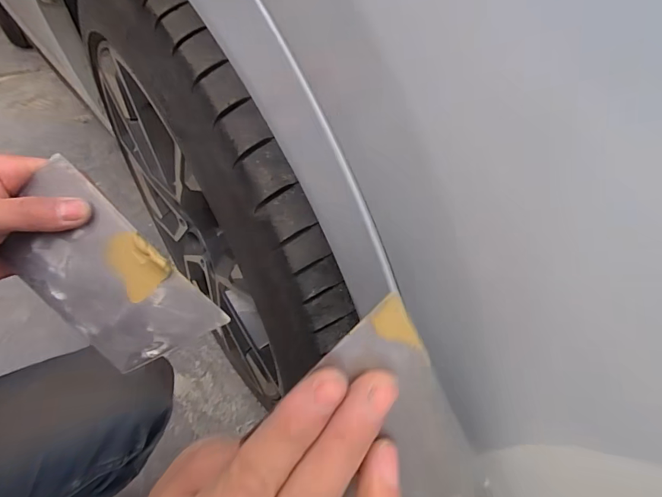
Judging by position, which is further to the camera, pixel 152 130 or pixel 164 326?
pixel 152 130

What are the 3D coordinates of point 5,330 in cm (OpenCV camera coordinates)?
(-70.9, 17.9, 88.4)

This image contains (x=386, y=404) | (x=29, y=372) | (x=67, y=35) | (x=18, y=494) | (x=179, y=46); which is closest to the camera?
(x=386, y=404)

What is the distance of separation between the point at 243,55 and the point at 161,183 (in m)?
0.448

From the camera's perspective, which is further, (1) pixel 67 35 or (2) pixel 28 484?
(1) pixel 67 35

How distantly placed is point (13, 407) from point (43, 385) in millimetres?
27

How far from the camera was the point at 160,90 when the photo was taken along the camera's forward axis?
1.011 ft

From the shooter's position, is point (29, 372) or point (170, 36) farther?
point (29, 372)

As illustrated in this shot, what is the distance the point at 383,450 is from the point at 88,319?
0.674 feet

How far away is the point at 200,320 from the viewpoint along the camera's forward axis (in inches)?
9.67

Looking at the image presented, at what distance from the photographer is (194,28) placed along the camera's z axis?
0.292m

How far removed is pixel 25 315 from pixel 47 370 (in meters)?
0.633

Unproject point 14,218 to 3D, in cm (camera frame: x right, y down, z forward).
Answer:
(-17.7, -1.7, 22.8)

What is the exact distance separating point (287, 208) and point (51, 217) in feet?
0.459

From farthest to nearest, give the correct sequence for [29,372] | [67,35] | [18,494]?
[67,35] > [29,372] > [18,494]

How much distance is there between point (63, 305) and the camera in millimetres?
251

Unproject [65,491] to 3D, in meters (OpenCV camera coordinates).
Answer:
(-0.245, 0.225, 0.370)

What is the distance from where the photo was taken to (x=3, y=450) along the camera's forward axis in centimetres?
36.3

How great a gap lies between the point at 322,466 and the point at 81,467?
1.208 feet

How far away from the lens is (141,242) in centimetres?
24.2

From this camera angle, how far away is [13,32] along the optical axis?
2139 millimetres

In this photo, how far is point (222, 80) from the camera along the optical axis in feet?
0.929

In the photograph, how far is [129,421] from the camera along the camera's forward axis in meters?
0.402
